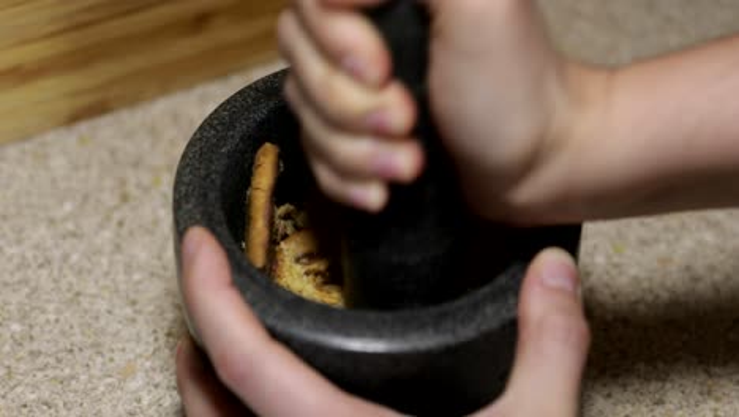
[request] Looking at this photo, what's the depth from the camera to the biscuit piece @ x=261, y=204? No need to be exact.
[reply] approximately 0.66 m
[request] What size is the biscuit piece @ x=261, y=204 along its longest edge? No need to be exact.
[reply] approximately 0.05 m
